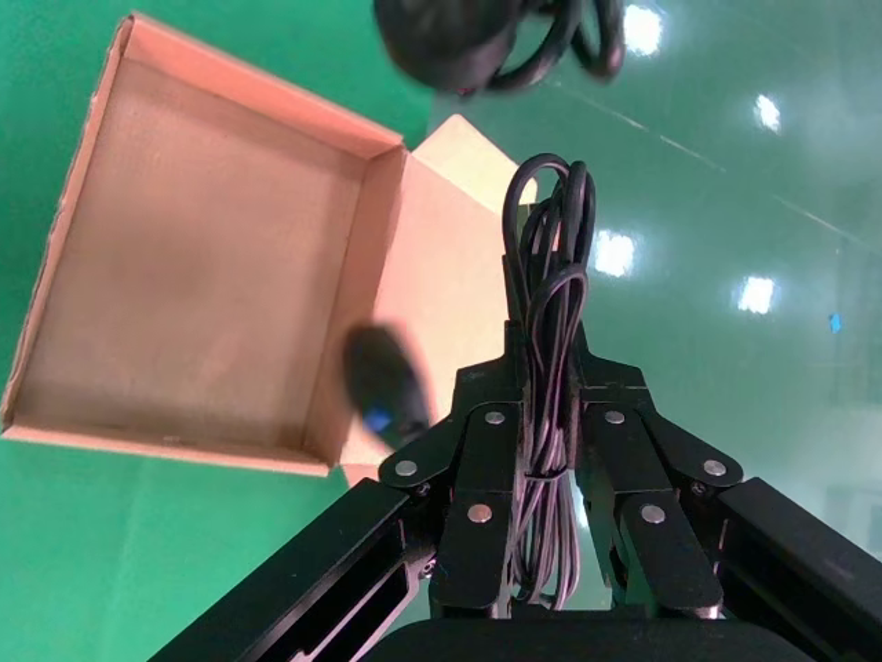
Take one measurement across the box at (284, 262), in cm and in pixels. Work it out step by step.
True span ~ 24.4 cm
Endpoints: (220, 464), (334, 106)
Apparent span = sqrt((334 - 220)**2 + (464 - 106)**2) = 376 px
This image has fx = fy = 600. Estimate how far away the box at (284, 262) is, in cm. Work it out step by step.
Distance = focal length * true span / apparent span = 600 * 24.4 / 376 = 38.9 cm
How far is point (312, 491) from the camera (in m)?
0.444
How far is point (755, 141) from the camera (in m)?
0.829
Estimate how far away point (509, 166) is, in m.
0.526
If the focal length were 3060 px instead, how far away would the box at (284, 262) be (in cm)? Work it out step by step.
Distance = focal length * true span / apparent span = 3060 * 24.4 / 376 = 198.6 cm
